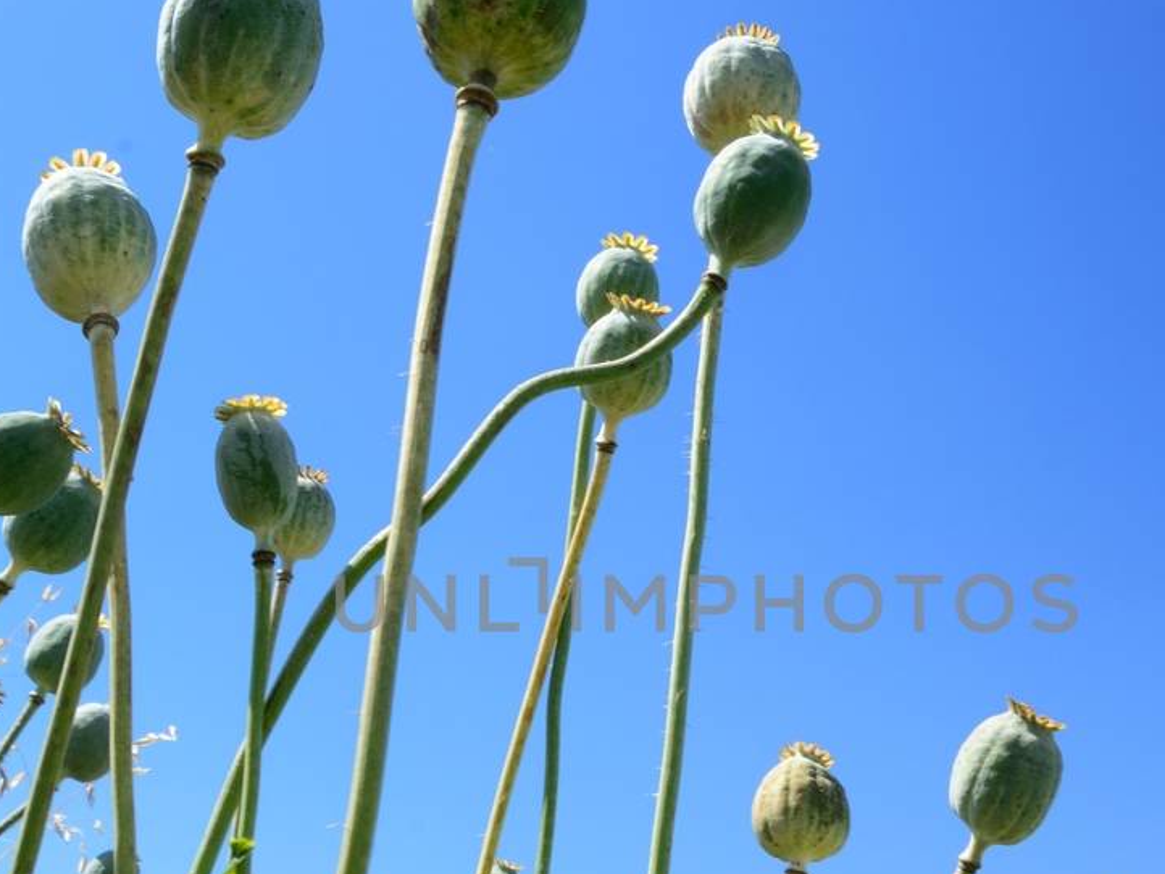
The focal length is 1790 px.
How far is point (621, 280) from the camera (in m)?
0.69
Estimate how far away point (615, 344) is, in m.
0.62
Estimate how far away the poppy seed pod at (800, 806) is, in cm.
72.3
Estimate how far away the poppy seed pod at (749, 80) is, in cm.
68.8
